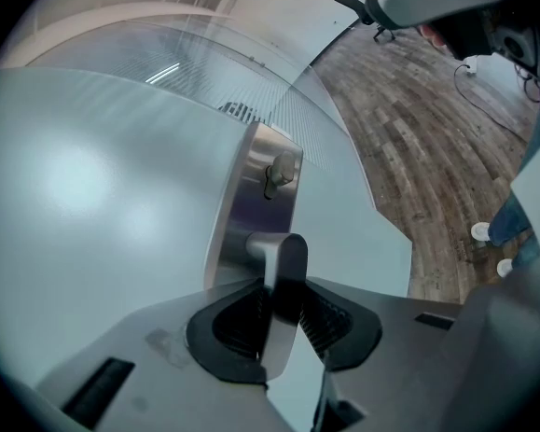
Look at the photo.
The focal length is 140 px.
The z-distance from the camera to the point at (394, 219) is 0.745 m.
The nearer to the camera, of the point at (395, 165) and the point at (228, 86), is the point at (228, 86).
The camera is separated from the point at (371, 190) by 0.931 m.
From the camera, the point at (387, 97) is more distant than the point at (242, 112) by 0.438 m.
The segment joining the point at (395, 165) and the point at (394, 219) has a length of 0.421 m.
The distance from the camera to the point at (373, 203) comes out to 0.901 m.
